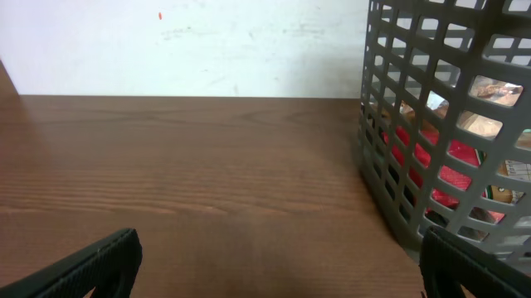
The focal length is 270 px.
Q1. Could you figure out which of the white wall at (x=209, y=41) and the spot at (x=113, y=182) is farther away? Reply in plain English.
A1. The farther one is the white wall at (x=209, y=41).

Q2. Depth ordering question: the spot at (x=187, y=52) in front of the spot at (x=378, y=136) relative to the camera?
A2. no

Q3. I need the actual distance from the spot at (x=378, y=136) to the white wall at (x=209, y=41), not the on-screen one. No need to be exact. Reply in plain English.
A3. 16 inches

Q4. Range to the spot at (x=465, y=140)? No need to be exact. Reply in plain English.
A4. Approximately 7 inches.

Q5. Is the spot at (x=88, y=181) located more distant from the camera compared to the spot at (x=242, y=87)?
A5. no

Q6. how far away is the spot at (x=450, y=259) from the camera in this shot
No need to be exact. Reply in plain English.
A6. Close to 3 inches.

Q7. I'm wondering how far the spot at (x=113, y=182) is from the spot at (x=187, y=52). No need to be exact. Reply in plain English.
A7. I get 13 inches.

